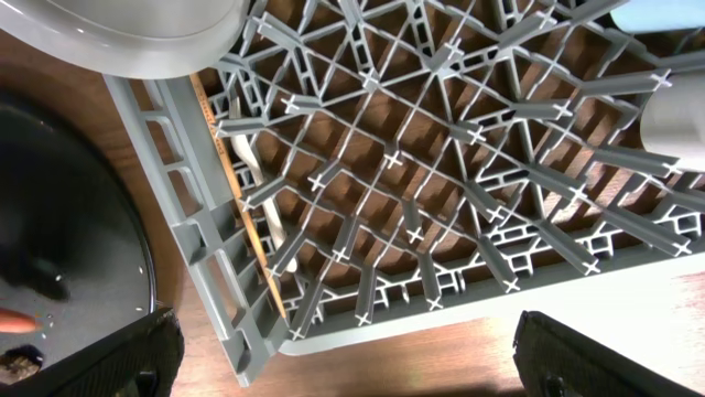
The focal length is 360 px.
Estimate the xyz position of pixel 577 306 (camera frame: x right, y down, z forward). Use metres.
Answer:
(0.217, 0.103, 0.337)

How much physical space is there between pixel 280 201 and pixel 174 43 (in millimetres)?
166

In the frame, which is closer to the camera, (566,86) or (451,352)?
(566,86)

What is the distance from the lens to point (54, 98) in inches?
13.70

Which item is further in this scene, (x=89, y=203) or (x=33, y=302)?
(x=33, y=302)

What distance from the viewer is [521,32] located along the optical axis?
0.229 meters

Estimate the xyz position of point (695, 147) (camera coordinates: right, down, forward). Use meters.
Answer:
(0.225, -0.033, 0.230)

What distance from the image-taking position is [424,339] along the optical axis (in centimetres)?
36.5

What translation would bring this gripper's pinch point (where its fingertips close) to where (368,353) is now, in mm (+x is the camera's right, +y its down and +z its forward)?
(20, 129, 282)

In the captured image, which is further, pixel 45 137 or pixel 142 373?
pixel 45 137

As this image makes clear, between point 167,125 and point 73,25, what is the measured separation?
0.101 m

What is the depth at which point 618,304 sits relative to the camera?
13.09 inches

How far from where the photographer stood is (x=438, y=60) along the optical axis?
243mm

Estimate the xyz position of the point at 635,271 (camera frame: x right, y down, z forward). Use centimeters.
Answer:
(23.6, 6.1, 29.2)

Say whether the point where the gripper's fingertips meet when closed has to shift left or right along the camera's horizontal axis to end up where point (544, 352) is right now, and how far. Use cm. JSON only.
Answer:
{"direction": "right", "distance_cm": 4.5}

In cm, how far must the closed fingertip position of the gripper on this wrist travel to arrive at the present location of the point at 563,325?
5.2

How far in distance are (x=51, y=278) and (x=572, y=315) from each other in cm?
55.5

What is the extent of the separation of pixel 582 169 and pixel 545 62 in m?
0.094

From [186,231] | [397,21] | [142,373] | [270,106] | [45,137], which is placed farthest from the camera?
[45,137]

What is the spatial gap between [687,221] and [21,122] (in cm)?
61.9

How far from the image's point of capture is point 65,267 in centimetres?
39.4

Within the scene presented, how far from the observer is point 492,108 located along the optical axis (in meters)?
0.294

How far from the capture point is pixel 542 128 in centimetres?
29.6

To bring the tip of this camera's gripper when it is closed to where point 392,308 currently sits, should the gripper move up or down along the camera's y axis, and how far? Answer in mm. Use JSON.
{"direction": "down", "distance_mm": 70}

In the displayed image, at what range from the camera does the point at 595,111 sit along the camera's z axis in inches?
11.49

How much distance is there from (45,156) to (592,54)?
512 millimetres

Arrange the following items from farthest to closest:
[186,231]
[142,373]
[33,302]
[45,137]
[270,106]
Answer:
[33,302]
[45,137]
[270,106]
[186,231]
[142,373]
